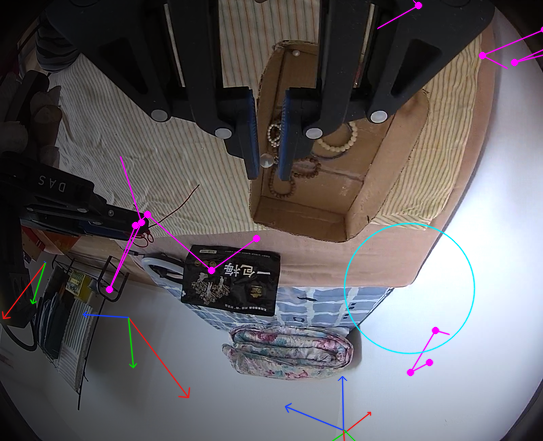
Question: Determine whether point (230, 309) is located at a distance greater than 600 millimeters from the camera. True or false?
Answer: false

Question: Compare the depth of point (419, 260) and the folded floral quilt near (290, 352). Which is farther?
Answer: The farther one is the folded floral quilt near (290, 352).

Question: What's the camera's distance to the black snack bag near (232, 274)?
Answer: Around 482 millimeters.

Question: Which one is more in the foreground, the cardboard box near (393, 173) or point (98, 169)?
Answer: That's the cardboard box near (393, 173).

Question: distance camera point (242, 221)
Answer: I'd estimate 421 millimeters.

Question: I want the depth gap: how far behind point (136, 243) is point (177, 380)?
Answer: Point (177, 380) is farther by 718 millimeters.

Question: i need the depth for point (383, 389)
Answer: 520 millimeters, roughly.

